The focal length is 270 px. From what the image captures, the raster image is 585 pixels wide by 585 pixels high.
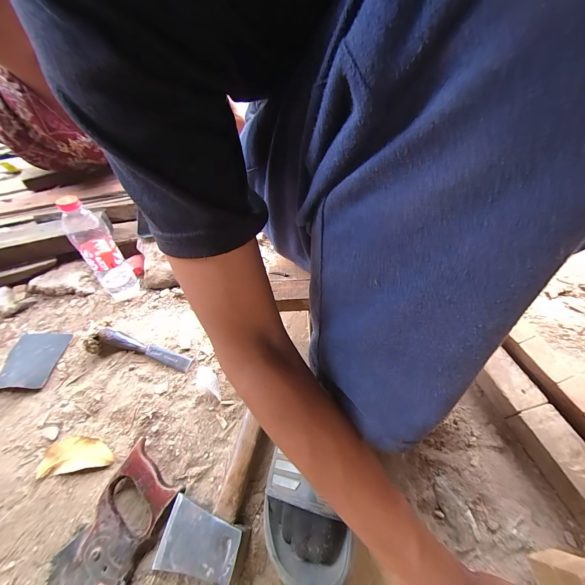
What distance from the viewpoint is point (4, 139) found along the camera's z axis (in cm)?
65.2

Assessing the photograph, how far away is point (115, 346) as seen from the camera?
1.589ft

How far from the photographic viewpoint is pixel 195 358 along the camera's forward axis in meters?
0.485

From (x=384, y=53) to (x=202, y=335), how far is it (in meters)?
0.503

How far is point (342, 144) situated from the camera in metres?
0.115

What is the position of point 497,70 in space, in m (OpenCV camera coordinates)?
(0.057, -0.061, 0.074)

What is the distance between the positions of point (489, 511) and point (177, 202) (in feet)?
1.646

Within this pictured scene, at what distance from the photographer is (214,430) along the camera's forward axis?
1.359 feet

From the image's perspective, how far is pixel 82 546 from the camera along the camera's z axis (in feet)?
1.061

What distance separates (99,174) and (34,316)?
470mm

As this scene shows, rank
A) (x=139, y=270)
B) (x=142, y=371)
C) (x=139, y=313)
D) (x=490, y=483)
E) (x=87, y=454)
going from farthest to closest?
1. (x=139, y=270)
2. (x=139, y=313)
3. (x=142, y=371)
4. (x=87, y=454)
5. (x=490, y=483)

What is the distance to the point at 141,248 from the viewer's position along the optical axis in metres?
0.611

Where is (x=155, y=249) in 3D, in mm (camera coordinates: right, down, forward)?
(-313, -99, 609)

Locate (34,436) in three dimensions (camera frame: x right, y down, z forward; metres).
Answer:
(-0.404, 0.226, 0.420)

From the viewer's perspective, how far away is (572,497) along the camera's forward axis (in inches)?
12.93

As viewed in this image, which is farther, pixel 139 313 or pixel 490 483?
pixel 139 313

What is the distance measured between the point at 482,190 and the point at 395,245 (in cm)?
4.0

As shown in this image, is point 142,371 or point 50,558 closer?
point 50,558

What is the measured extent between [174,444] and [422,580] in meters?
0.346

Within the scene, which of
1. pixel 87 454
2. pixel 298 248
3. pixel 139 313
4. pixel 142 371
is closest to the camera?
pixel 298 248

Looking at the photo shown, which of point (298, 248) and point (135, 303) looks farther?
point (135, 303)

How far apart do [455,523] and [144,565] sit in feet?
1.283

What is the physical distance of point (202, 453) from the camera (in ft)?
1.300
